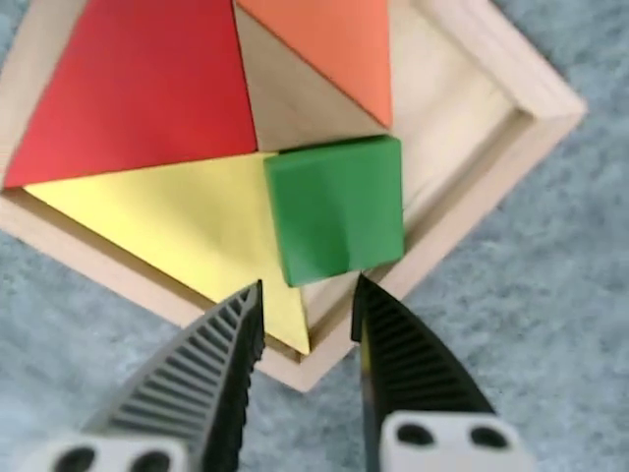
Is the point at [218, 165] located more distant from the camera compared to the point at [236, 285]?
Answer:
No.
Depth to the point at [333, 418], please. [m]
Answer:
0.170 m.
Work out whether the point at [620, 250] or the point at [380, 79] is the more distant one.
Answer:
The point at [620, 250].
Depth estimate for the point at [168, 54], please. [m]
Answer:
0.099 m.
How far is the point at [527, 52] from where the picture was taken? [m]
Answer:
0.096 m.
